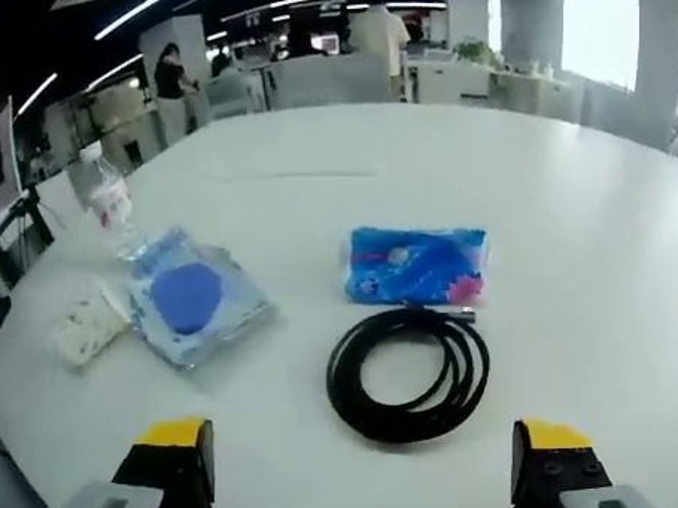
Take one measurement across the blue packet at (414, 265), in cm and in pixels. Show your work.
Actual size ≈ 12.4 cm
Endpoints: (349, 265), (480, 267)
Apparent size = sqrt((480 - 349)^2 + (267 - 265)^2) = 131 px
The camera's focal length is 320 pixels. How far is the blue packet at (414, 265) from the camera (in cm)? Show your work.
Depth = focal length * actual size / apparent size = 320 * 12.4 / 131 = 30.3 cm
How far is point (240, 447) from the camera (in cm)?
18.8
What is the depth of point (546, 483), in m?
0.062
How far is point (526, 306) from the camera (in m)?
0.261
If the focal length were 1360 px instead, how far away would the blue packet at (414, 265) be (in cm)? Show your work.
Depth = focal length * actual size / apparent size = 1360 * 12.4 / 131 = 128.7 cm
